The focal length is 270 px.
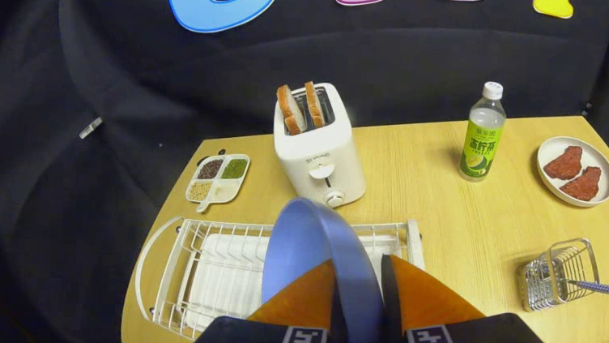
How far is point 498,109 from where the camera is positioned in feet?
1.03

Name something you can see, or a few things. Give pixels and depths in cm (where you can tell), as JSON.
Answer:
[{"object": "dish rack", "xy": [199, 271], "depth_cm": 44.6}, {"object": "blue plate", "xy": [317, 255]}, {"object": "spoon", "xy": [598, 289]}]

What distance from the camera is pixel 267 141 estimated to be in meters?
0.69

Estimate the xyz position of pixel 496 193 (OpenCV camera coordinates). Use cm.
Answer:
(34.9, 5.4, 39.5)

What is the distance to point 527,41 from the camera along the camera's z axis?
1.343ft

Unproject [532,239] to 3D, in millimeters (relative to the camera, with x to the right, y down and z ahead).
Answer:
(363, 144, 305)

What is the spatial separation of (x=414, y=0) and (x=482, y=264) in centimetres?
59.8

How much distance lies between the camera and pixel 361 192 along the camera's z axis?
47.0 cm

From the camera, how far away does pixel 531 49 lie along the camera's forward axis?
0.42 meters

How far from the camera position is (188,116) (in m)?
0.76

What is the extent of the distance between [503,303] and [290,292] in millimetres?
361

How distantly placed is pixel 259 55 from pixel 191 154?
494 millimetres

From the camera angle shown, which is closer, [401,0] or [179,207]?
[401,0]

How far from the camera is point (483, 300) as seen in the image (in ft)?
0.92

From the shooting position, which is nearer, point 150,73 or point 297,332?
point 297,332

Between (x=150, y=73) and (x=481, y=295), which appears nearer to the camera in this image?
(x=481, y=295)

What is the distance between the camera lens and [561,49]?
387 mm

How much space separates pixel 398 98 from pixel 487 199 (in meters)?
0.37
